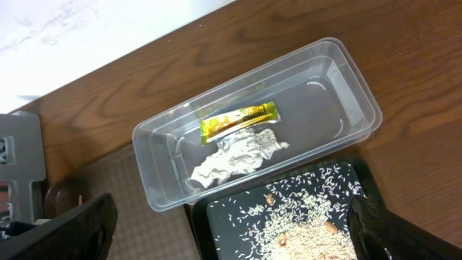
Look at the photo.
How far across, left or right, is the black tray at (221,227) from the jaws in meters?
0.013 meters to the left
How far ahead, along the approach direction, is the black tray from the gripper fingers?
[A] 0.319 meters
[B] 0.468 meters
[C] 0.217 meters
[C] 0.217 meters
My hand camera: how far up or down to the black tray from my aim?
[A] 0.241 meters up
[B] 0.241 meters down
[B] 0.241 meters down
